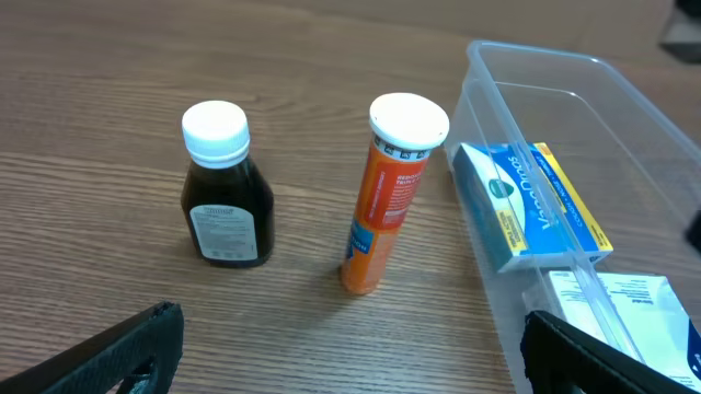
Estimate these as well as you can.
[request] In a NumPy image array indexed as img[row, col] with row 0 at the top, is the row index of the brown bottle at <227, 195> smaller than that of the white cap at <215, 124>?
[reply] No.
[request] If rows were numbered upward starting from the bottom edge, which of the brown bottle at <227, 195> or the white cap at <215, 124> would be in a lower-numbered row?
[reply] The brown bottle.
